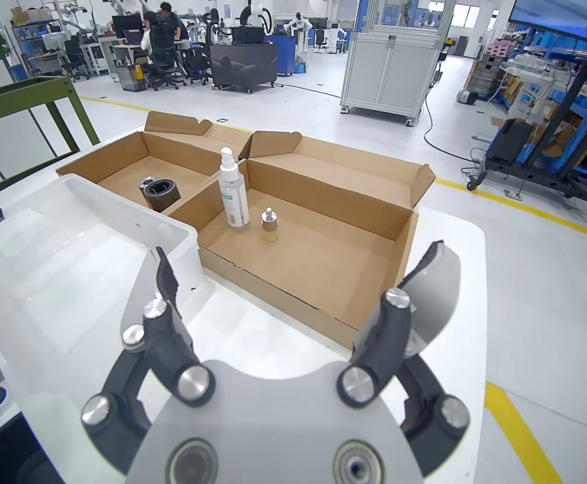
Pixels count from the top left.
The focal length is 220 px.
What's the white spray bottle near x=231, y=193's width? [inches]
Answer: about 1.5 in
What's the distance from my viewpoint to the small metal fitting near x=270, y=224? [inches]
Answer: about 13.8 in
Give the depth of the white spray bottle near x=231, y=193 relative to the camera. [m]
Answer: about 0.340 m
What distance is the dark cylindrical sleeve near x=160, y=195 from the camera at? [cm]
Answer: about 35.4 cm
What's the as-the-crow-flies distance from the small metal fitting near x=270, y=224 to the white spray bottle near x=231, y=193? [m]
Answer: about 0.077 m
